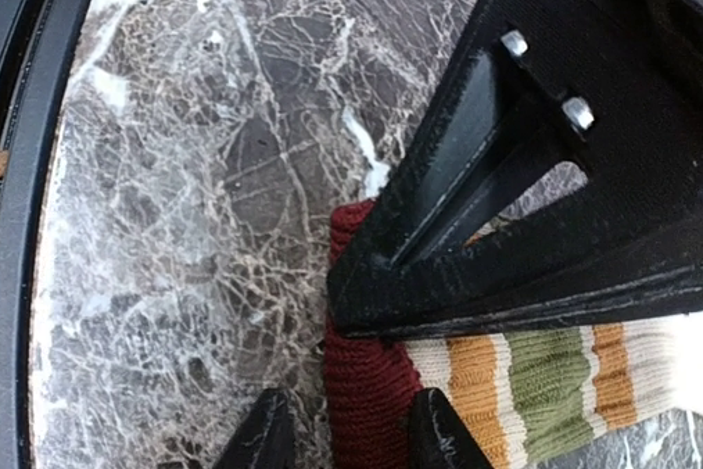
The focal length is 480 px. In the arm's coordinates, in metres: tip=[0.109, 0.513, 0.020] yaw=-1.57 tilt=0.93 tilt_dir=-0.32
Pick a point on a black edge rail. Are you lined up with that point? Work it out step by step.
Black edge rail: at (6, 405)
Where the gripper would land, going straight down: (353, 411)
Gap right in the picture ≈ -0.075 m
Gap up in the picture ≈ -0.006 m
Picture right, in the arm's axes = (cos(yaw), sin(yaw)) = (cos(-1.57), sin(-1.57)) = (0.001, -1.000)
Picture up, in the arm's axes = (-sin(yaw), cos(yaw)) = (1.000, 0.001)
Move = gap right * picture right + gap up * picture up = -0.075 * (0.001, -1.000) + (-0.006) * (1.000, 0.001) = (-0.006, 0.075) m
Target = tip + move = (0.109, 0.513) + (-0.006, 0.075) = (0.103, 0.588) m
Length of the move = sqrt((-0.006)^2 + 0.075^2) = 0.075 m
Lined up (within 0.02 m)? 0.075 >= 0.02, so no
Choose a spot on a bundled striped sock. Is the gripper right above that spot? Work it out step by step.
Bundled striped sock: at (535, 394)
Where the gripper would land, going straight down: (353, 411)
Gap right in the picture ≈ 0.055 m
Gap up in the picture ≈ -0.001 m
Picture right, in the arm's axes = (cos(yaw), sin(yaw)) = (cos(-1.57), sin(-1.57)) = (0.001, -1.000)
Picture up, in the arm's axes = (-sin(yaw), cos(yaw)) = (1.000, 0.001)
Move = gap right * picture right + gap up * picture up = 0.055 * (0.001, -1.000) + (-0.001) * (1.000, 0.001) = (-0.001, -0.055) m
Target = tip + move = (0.109, 0.513) + (-0.001, -0.055) = (0.108, 0.458) m
Length of the move = sqrt((-0.001)^2 + (-0.055)^2) = 0.055 m
Lined up (within 0.02 m)? 0.055 >= 0.02, so no
